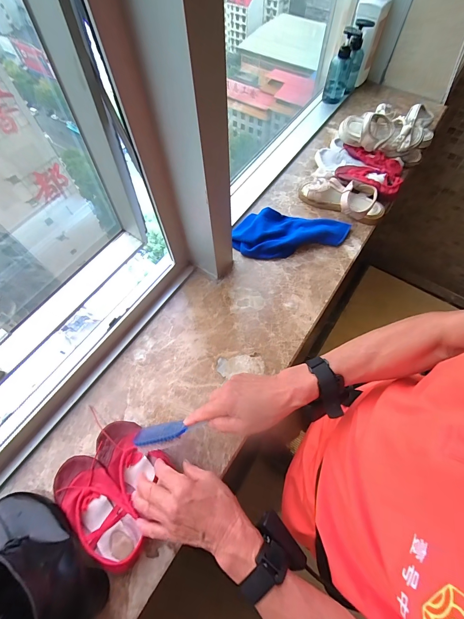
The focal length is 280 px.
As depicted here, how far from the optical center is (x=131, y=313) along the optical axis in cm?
55.8

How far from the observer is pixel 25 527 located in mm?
384

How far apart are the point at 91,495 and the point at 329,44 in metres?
1.212

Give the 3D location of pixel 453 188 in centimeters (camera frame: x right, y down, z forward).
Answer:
(86.9, -47.4, 111.0)

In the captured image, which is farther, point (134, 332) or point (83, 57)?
point (134, 332)

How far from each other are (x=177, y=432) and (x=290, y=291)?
0.348 metres

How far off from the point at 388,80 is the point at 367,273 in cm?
84.4

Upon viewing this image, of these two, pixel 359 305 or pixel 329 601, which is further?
pixel 359 305

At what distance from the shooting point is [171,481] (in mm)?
380

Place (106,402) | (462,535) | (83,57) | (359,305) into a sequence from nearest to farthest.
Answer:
(462,535), (83,57), (106,402), (359,305)

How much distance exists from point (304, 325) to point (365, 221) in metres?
0.304

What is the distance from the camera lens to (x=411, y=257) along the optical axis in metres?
1.396

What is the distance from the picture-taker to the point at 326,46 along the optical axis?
819 millimetres

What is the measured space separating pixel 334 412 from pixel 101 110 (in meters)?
0.481

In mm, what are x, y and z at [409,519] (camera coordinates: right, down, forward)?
(142, 168, 226)

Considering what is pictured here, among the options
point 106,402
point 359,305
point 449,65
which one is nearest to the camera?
point 106,402

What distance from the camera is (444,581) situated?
0.607ft

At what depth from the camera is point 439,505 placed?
20.5 centimetres

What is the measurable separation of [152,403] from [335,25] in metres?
1.044

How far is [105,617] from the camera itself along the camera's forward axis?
384 millimetres

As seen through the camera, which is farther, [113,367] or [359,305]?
[359,305]

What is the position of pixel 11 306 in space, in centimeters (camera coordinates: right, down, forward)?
(-42.1, -0.6, 53.9)

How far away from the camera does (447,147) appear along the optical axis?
3.342ft
